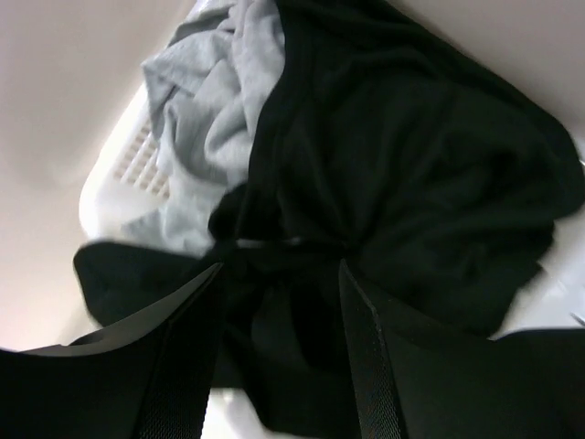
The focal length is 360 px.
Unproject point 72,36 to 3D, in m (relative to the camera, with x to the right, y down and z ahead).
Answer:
(-0.162, -0.136, 0.259)

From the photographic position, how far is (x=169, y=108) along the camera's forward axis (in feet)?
0.711

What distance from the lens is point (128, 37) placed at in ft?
0.937

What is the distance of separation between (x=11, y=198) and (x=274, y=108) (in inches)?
10.44

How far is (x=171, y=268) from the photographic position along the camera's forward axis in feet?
1.022

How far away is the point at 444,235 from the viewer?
0.176m

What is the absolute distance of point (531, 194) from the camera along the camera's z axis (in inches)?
6.75

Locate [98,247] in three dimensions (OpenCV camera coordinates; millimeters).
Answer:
(-173, 22, 315)

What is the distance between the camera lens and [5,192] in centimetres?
29.6

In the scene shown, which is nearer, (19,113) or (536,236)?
(536,236)

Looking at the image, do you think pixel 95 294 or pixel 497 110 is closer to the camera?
pixel 497 110

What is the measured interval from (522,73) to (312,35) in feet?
0.341

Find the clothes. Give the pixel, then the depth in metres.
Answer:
[411,164], 0.182 metres

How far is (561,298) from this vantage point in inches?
6.65

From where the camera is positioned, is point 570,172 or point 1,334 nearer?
point 570,172

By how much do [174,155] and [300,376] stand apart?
156 millimetres

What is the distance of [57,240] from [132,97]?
16.6cm

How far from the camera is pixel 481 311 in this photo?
17.3 centimetres
